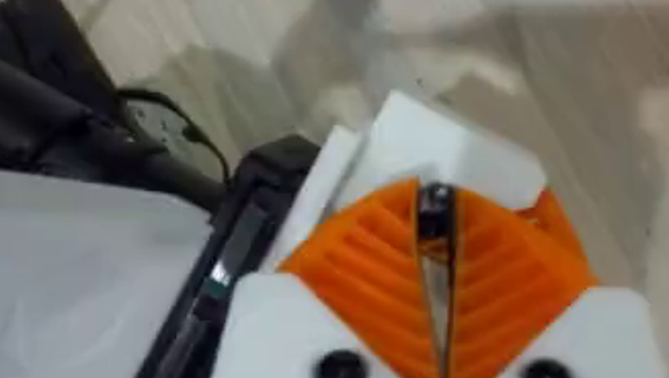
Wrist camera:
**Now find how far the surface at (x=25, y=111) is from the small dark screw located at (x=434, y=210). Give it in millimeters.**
133 mm.

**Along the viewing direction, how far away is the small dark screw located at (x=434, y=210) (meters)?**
0.173 m.

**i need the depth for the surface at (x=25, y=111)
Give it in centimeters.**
23.5 cm.

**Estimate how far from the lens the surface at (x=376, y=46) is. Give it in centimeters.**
39.5 cm.

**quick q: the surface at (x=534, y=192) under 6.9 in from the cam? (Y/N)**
N.

